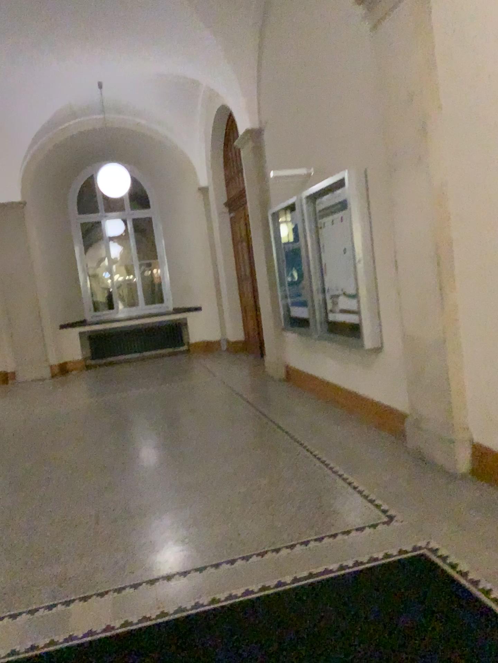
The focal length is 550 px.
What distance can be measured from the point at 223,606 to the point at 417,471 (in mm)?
1839

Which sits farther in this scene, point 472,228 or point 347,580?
point 472,228

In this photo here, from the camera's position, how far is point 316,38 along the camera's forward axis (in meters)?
4.97

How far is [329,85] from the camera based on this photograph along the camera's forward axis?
480 centimetres

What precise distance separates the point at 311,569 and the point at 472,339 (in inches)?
67.3

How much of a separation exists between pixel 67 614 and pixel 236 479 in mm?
1684

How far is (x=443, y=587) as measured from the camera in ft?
7.89

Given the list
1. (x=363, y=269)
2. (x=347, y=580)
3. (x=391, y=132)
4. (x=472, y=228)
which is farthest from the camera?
(x=363, y=269)

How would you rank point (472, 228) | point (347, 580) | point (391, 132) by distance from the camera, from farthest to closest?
point (391, 132) → point (472, 228) → point (347, 580)

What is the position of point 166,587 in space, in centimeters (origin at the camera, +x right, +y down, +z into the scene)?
(-40, 129, 269)

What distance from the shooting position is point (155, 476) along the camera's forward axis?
4.29 m

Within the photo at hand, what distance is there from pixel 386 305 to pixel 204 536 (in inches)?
91.4

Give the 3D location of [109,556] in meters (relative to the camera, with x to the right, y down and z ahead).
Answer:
(-0.78, 1.30, 3.09)

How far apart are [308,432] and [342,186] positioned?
2188mm

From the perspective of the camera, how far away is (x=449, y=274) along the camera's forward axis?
3.50 meters

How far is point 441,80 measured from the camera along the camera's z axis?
334cm

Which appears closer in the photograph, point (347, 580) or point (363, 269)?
point (347, 580)

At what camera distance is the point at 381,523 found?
3094mm

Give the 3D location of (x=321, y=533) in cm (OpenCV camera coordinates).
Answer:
(41, 116, 306)

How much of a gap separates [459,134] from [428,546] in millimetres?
2307

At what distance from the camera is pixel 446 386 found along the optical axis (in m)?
3.63

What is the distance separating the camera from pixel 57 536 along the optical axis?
3430 mm
